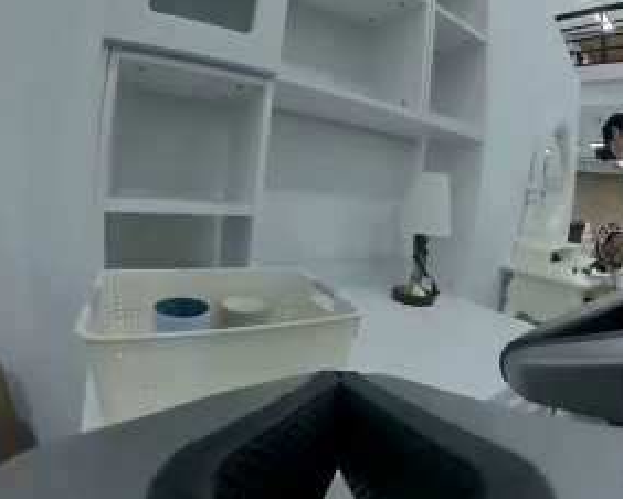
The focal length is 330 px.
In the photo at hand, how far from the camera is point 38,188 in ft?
1.67

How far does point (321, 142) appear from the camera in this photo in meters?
0.92

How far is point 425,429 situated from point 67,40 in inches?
26.24

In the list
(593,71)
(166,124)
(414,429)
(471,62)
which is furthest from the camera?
(593,71)

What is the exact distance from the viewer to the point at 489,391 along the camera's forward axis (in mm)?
509

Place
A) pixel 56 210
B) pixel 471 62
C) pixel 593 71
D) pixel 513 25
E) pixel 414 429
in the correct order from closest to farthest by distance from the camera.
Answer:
pixel 414 429
pixel 56 210
pixel 471 62
pixel 513 25
pixel 593 71

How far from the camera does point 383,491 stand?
0.09 meters

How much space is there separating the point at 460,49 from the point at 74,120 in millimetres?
1087

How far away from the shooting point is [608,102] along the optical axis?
3014mm

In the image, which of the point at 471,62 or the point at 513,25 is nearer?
the point at 471,62

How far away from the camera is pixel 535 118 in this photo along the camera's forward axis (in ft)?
4.89

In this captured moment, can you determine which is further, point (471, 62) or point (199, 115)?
point (471, 62)

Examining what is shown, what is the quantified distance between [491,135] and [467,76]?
1.475ft

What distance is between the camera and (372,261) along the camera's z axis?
1.11 meters

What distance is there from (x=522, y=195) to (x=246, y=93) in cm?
154.2

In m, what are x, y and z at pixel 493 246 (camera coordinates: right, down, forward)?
(0.861, -0.002, 1.453)

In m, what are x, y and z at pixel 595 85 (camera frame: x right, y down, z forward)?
(3.632, -2.036, 3.101)

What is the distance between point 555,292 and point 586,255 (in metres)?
0.79

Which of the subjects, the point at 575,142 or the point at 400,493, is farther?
the point at 575,142

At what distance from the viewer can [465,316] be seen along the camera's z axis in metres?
0.86

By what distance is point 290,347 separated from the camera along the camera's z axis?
0.41 meters

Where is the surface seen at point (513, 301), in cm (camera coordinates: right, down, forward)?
(103.9, 28.9, 155.9)

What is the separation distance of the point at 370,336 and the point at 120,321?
484 mm
